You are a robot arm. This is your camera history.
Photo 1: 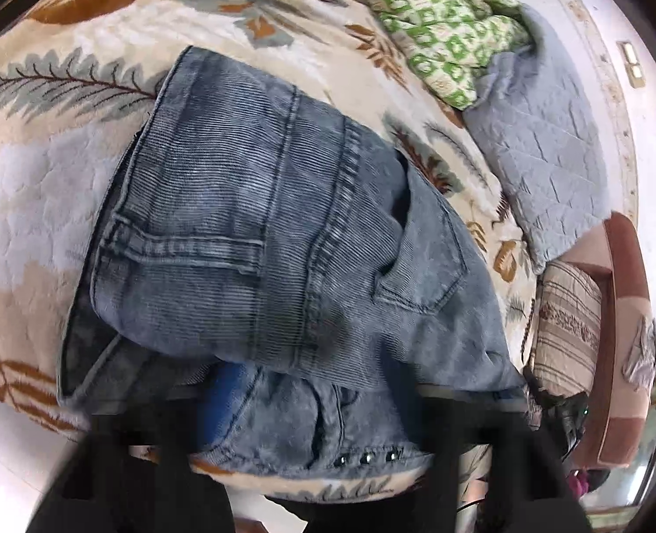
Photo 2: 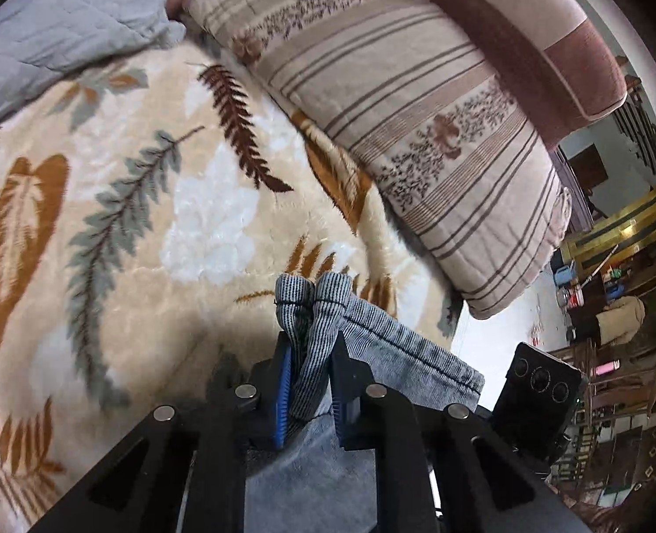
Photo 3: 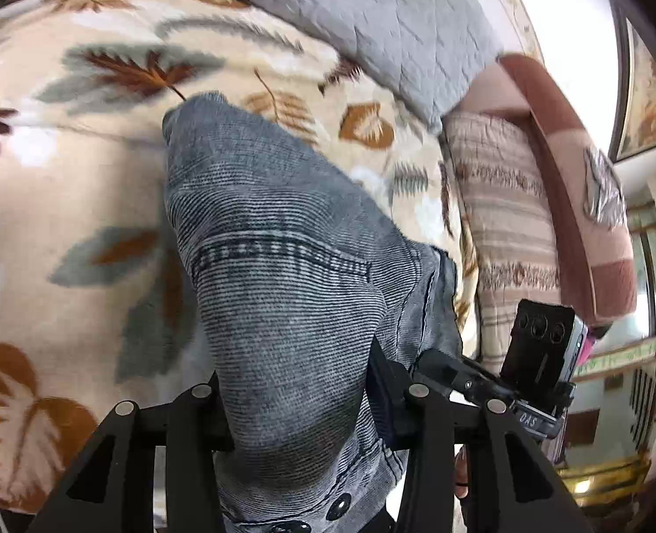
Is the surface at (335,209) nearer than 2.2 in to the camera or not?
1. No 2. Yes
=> 1
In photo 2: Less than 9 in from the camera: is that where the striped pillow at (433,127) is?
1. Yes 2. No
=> 2
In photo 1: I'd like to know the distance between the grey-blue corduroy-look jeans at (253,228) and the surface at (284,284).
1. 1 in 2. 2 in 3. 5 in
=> 1
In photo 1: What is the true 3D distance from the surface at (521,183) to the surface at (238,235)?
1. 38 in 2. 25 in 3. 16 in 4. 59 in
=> 2
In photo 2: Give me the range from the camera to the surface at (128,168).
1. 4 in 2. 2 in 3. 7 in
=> 3
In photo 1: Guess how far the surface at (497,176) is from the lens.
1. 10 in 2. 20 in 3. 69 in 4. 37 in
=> 2
